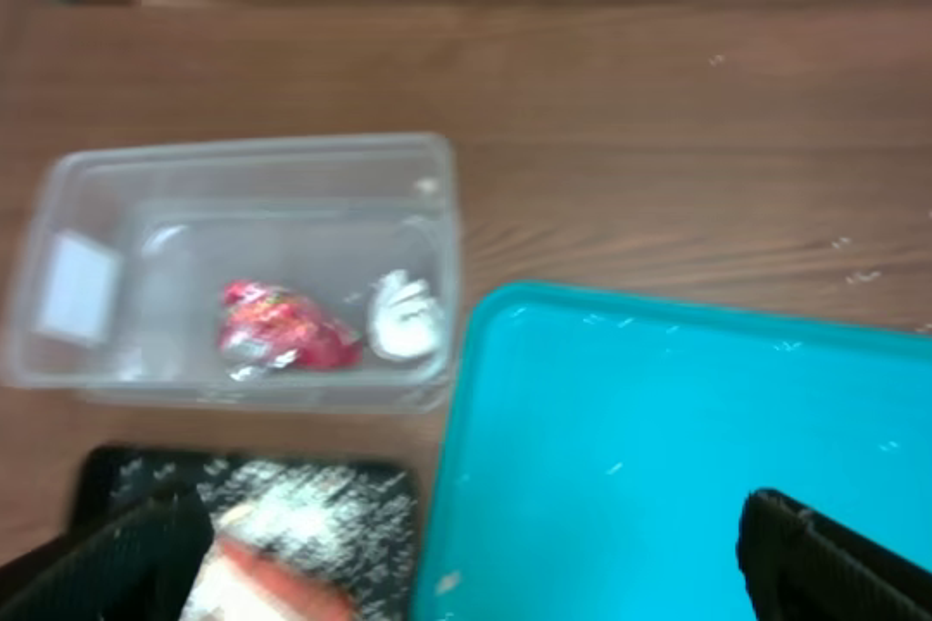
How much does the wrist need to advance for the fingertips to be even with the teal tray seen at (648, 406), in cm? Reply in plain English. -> Counting only the direction the gripper points, the teal tray seen at (648, 406) is ahead of the jaw tips by 29.5 centimetres.
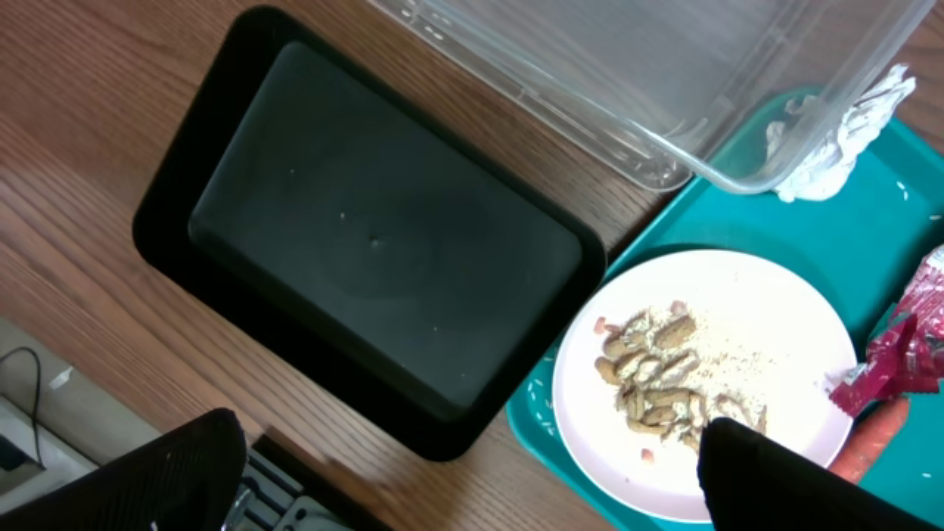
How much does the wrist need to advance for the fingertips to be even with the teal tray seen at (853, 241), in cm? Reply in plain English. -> Counting only the direction the gripper points, the teal tray seen at (853, 241) is ahead of the jaw tips by 20.5 centimetres.
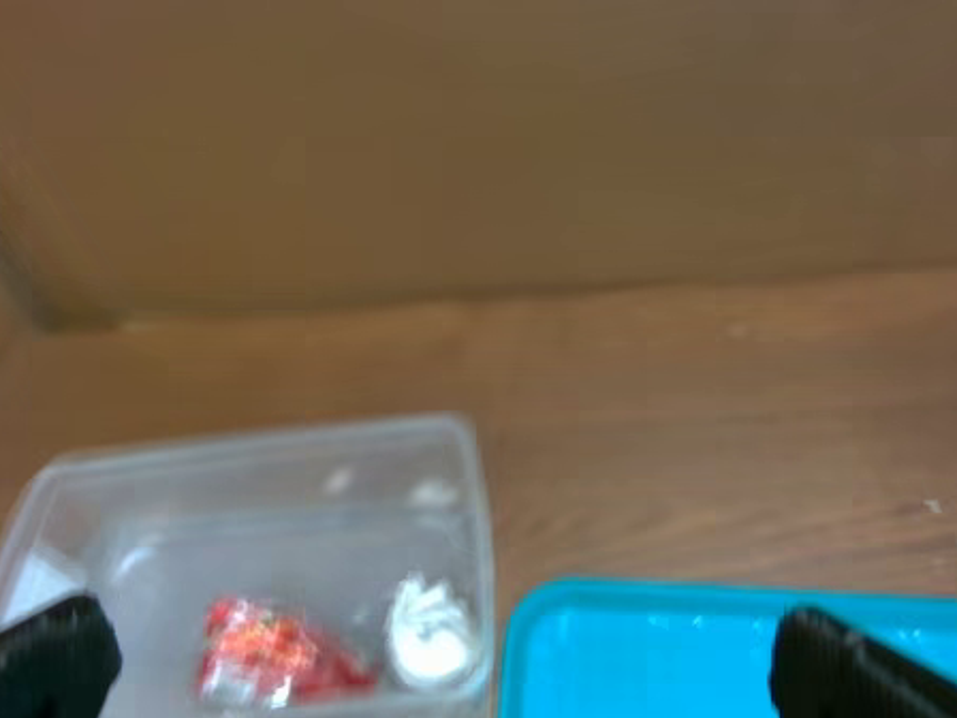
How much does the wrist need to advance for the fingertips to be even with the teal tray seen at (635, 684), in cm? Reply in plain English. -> Counting only the direction the gripper points, the teal tray seen at (635, 684) is ahead of the jaw tips by 24.4 centimetres.
